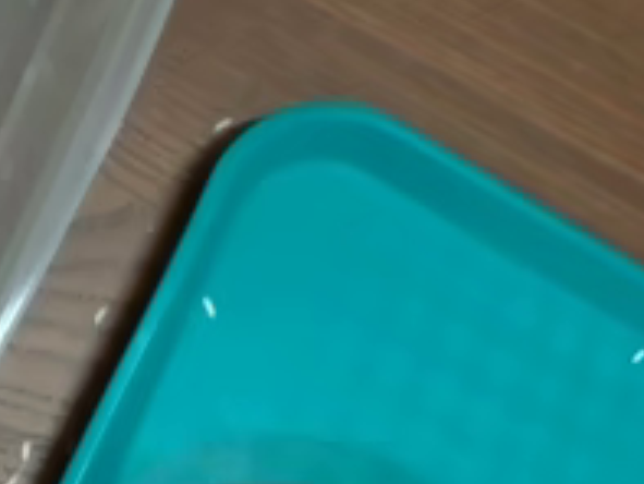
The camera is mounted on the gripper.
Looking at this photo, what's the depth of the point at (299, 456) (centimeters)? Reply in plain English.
The distance between the lens and the point at (299, 456) is 31.9 centimeters.
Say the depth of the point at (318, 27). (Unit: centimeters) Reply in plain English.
The camera is separated from the point at (318, 27) by 35.4 centimeters.
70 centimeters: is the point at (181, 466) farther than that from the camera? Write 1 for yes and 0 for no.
0
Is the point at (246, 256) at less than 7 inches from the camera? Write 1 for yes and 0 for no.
0
